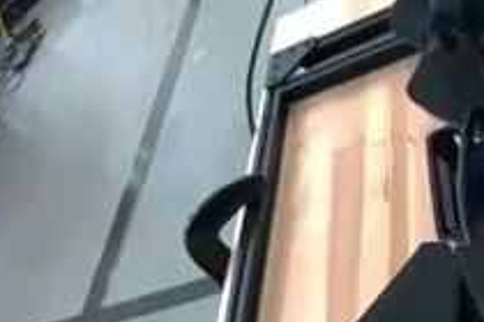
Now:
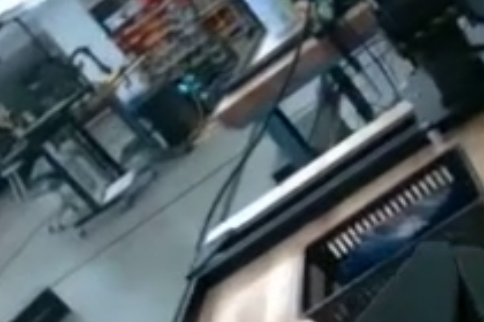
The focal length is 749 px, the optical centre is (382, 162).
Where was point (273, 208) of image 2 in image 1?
[360, 26]
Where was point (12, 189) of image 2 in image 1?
out of view
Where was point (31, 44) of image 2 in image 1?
out of view
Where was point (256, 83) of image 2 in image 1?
out of view
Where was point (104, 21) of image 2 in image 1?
out of view
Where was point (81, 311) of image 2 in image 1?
out of view
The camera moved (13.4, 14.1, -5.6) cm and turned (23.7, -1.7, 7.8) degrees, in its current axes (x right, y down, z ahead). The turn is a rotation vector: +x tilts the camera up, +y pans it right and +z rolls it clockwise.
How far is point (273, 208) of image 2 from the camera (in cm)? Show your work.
Match in image 1: (360, 26)
Lens distortion: small
Without the rotation = (360, 26) rotated by (-23.7, 1.7, -7.8) degrees = (385, 342)
Parallax in y = 342 - 208 = 134 px
Pixels from centre = 342 - 162 = 180 px
Depth = (focal length × move down - pixels from centre × move ahead) / parallax = (749 × 14.1 - 180 × (-5.6)) / 134 = (10560.9 - (-1008)) / 134 = 11568.9 / 134 = 86.3 cm
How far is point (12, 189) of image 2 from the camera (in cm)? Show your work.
Match in image 1: out of view, so can't triangulate
Depth ≈ 576.3 cm
